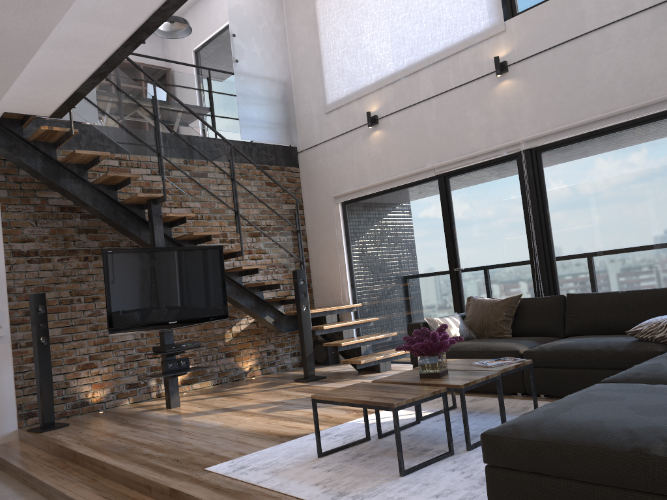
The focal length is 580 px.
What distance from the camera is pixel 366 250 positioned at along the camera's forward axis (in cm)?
712

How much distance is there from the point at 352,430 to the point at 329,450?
1.63 feet

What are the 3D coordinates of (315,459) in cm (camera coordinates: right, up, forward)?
(-10, -112, 322)

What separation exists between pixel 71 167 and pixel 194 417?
101 inches

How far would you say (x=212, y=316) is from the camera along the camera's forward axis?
5.68 m

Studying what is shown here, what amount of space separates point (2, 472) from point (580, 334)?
4.69 meters

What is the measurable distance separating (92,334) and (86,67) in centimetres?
285

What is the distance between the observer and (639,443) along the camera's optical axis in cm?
176

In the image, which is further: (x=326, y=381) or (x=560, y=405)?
(x=326, y=381)

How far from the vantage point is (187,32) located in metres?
8.20

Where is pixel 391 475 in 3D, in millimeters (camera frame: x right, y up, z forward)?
(282, -1050, 2798)

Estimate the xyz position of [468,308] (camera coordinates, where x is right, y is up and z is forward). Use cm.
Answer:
(123, -46, 527)

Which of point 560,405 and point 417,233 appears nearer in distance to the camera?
point 560,405

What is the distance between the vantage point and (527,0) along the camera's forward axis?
17.7 feet

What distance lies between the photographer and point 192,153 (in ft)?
18.8

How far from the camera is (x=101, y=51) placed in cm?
380

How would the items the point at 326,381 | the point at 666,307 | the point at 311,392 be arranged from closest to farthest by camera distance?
1. the point at 666,307
2. the point at 311,392
3. the point at 326,381

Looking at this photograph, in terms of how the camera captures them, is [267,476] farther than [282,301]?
No

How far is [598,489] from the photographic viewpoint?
1.82m

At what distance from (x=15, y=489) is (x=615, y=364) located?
4.16 meters

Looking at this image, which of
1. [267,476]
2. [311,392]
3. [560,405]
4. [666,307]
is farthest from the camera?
[311,392]

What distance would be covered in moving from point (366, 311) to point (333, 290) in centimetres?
58

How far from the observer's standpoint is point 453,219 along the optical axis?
6155mm
